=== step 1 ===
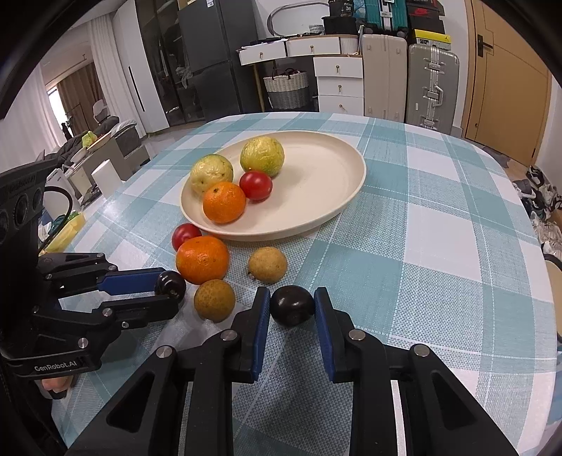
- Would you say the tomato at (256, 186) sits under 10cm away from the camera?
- nope
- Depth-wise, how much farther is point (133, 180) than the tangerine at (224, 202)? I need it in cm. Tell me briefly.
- by 16.0cm
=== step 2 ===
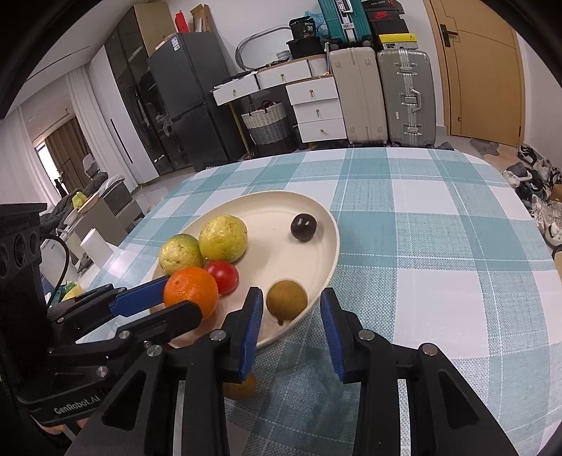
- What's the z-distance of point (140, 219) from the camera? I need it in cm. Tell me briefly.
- It's 145.3cm away.
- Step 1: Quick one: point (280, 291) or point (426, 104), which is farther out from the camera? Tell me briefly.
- Probably point (426, 104).
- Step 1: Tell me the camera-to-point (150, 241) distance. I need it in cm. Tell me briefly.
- About 20.8cm from the camera.
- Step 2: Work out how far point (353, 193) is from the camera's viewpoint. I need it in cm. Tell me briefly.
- I'd estimate 26.0cm.
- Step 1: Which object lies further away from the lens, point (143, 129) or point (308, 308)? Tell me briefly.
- Probably point (143, 129).
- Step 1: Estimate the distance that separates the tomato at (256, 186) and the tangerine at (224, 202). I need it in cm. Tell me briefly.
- Roughly 3.7cm.
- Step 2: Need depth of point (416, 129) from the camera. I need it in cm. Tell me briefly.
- That's 113.4cm.
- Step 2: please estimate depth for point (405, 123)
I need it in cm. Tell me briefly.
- Around 114.6cm.
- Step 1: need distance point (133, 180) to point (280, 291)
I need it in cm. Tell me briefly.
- Roughly 41.6cm in a straight line.
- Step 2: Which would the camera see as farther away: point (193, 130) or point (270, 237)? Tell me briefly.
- Point (193, 130) is further away.
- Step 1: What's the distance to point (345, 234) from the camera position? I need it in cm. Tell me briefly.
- 17.9cm from the camera.
